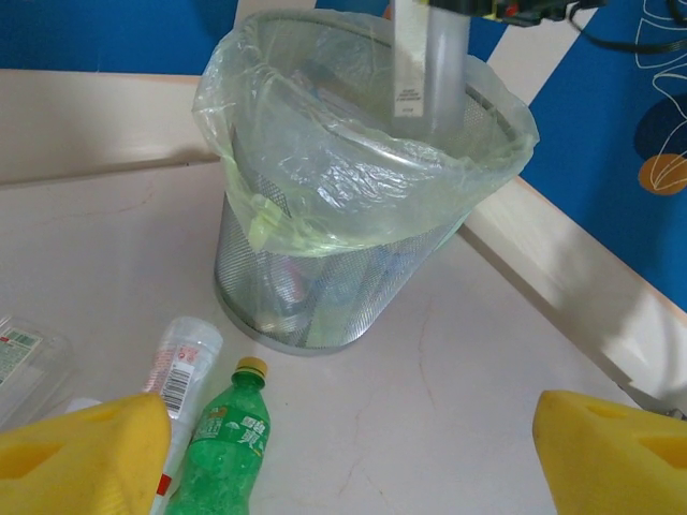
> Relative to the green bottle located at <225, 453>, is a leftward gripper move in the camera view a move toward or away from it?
Toward
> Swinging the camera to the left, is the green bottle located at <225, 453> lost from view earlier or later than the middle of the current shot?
Later
